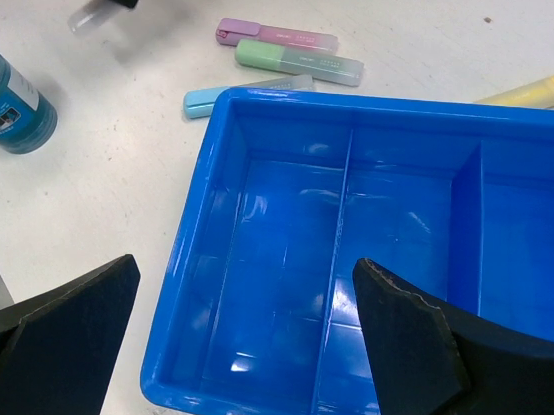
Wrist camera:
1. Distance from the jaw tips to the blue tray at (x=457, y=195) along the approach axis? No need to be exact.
around 0.11 m
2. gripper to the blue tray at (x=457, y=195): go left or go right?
right
